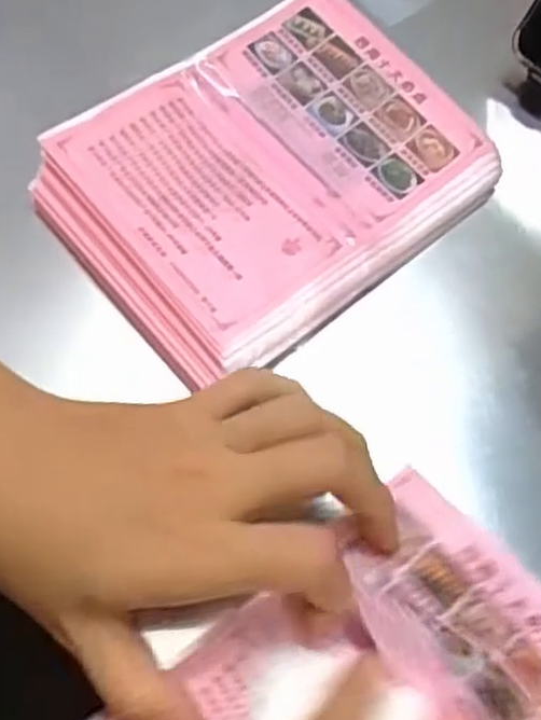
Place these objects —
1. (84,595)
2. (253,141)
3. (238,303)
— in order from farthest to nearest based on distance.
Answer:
1. (253,141)
2. (238,303)
3. (84,595)

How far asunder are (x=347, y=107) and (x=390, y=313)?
9.6 cm

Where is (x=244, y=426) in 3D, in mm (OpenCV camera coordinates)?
(-9, 22, 271)

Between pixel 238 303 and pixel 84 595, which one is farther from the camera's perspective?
pixel 238 303

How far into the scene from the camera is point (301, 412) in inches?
10.67

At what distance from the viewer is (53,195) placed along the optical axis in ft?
1.090

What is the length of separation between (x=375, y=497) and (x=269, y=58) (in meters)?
0.209

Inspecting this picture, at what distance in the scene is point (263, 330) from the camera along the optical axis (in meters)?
0.306

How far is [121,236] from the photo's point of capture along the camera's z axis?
31.5 centimetres

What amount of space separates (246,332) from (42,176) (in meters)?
0.112

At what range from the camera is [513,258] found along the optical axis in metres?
0.372

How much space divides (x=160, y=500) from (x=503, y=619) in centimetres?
12.9

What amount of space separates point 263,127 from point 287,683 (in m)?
0.226

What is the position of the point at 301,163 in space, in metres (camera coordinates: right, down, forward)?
(0.013, -0.086, 0.343)

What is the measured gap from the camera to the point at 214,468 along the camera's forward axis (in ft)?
0.845

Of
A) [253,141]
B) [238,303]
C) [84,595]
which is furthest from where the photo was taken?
[253,141]

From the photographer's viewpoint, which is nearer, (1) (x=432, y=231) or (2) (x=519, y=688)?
(2) (x=519, y=688)

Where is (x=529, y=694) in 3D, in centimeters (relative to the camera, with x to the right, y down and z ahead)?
(8.4, 10.8, 26.3)

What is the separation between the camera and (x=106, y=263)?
323mm

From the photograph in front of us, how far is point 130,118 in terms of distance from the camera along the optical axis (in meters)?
0.337

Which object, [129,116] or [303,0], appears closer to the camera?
[129,116]

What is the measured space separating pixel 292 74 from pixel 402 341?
134 millimetres

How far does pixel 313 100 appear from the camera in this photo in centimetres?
35.7
